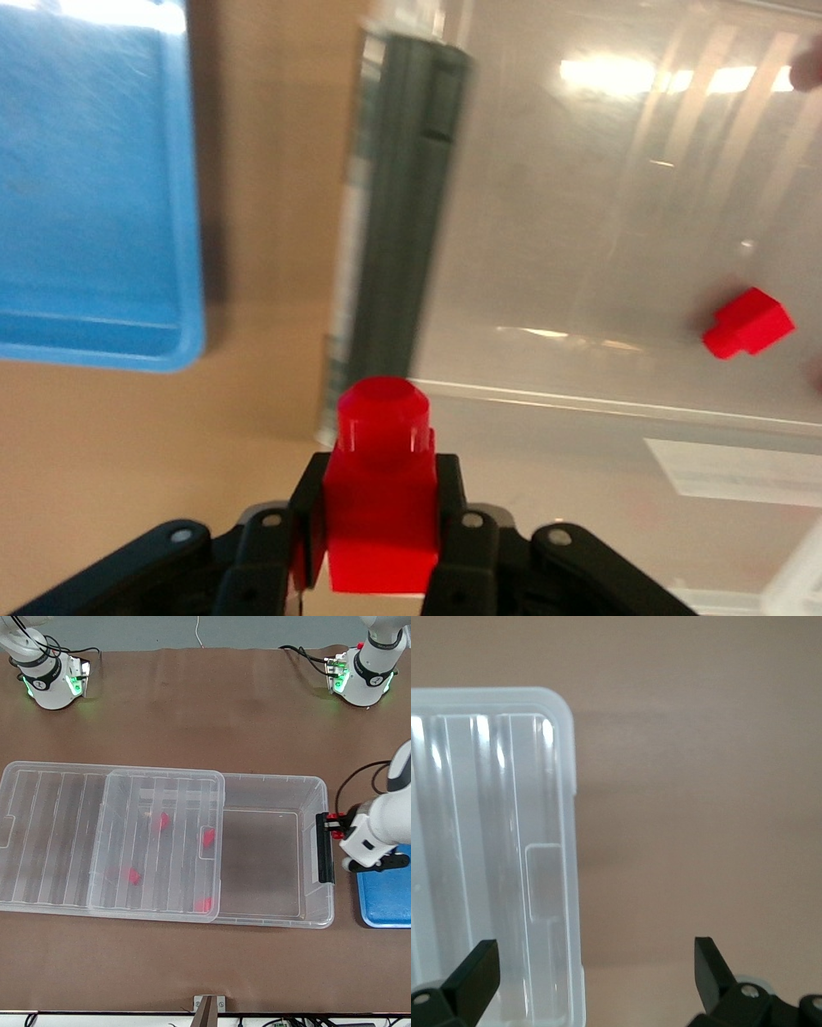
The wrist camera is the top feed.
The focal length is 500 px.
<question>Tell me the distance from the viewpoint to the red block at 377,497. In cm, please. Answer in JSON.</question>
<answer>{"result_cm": 12.7}</answer>
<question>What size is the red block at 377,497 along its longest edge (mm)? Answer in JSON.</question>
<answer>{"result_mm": 57}</answer>
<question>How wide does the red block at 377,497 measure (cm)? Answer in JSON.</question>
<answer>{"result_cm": 2.9}</answer>
